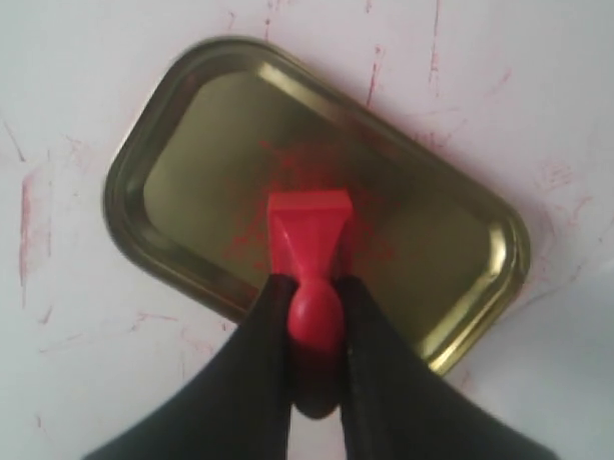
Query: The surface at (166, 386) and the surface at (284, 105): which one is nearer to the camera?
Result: surface at (284, 105)
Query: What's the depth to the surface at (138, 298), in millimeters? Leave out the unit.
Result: 173
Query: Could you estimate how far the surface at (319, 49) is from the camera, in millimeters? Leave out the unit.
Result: 146
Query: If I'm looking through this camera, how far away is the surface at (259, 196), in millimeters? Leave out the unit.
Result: 159
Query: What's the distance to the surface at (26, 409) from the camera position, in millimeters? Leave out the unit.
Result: 187
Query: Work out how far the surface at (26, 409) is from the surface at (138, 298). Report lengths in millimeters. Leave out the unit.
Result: 63
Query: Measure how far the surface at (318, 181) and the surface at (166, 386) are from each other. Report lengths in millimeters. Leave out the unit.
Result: 94
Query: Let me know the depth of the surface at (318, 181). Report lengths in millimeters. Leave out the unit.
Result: 158
